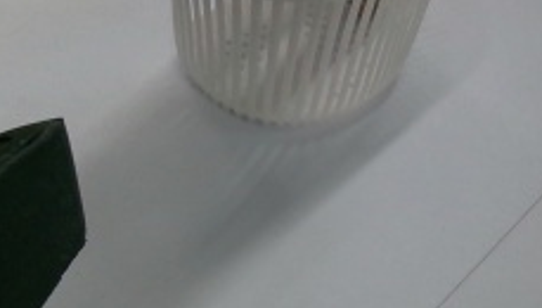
1. Estimate the distance between the camera and the surface at column 84, row 178.
1) 58 cm
2) 94 cm
3) 22 cm
4) 36 cm
3
2. Estimate the distance between the camera and the surface at column 199, row 292.
1) 39 cm
2) 20 cm
2
3. Estimate the distance between the camera and the surface at column 521, row 29.
1) 32 cm
2) 51 cm
3) 131 cm
4) 82 cm
1
4. Estimate the distance between the camera and the surface at column 441, row 195.
1) 24 cm
2) 11 cm
1
5. Estimate the distance between the camera and the surface at column 242, row 13.
1) 20 cm
2) 28 cm
1
6. Estimate the distance between the camera and the surface at column 318, row 302.
1) 31 cm
2) 13 cm
3) 20 cm
3
